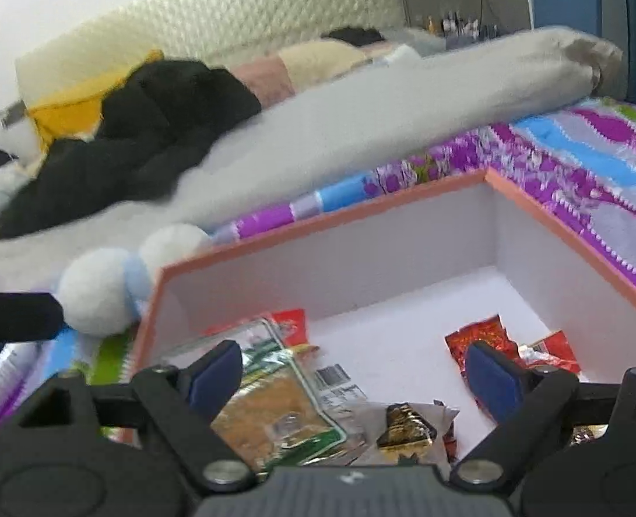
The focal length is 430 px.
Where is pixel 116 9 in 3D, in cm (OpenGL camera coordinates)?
(-90.6, 107.0, -152.0)

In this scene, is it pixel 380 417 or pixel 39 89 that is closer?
pixel 380 417

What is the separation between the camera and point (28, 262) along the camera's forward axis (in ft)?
2.188

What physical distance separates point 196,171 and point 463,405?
0.657 m

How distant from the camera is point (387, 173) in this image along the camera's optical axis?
1.913ft

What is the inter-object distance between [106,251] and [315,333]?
0.925 feet

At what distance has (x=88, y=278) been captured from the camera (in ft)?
1.553

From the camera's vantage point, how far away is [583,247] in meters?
0.266

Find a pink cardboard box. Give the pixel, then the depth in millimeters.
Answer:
[323,221], 401 millimeters

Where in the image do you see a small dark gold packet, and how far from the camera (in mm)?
[402, 425], 258 mm

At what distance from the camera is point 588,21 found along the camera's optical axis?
1.218 meters

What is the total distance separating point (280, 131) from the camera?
81.2 cm

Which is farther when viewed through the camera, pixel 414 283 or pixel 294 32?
pixel 294 32

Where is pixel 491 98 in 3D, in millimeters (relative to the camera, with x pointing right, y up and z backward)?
(309, 290, -701)

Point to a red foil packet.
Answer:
[481, 335]

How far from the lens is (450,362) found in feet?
1.201

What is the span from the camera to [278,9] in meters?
1.654

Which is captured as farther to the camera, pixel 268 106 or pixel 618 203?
pixel 268 106

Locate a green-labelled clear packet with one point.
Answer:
(271,401)

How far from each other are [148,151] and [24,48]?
1.478 metres

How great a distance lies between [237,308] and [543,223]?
0.979ft
